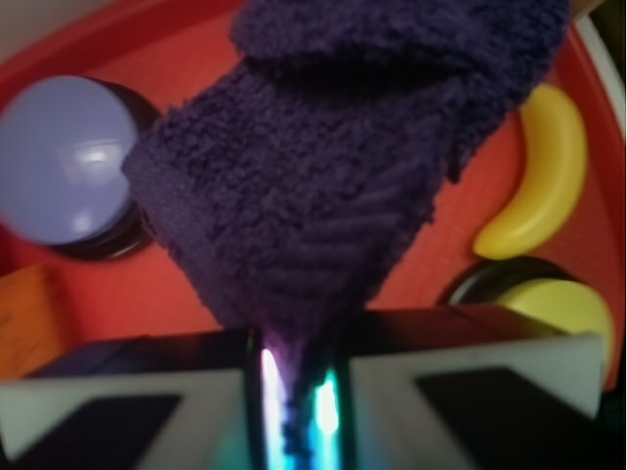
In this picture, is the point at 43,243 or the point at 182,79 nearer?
the point at 43,243

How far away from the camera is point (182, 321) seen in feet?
0.53

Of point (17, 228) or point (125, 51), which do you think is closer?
point (17, 228)

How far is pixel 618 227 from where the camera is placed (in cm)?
16.1

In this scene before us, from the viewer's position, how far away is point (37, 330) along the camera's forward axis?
0.462 feet

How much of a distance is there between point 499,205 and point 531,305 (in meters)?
0.06

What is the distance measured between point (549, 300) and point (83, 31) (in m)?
0.25

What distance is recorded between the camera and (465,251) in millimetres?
158

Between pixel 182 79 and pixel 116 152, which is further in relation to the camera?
pixel 182 79

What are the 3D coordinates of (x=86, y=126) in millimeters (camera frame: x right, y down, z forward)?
(-89, -48, 131)

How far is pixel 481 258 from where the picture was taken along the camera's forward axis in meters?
0.16

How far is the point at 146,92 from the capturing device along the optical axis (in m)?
0.16

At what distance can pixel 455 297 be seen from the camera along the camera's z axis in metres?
0.15

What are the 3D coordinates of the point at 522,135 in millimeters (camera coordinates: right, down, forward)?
(118, -55, 161)

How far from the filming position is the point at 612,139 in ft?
0.49

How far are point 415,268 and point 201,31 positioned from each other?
0.538ft

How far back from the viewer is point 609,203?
161 mm

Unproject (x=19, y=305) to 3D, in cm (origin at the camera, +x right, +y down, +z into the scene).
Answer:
(-13.1, 3.1, 14.1)

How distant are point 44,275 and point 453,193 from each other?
0.678 feet

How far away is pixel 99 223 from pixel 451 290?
0.16 meters

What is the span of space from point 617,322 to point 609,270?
0.101 feet
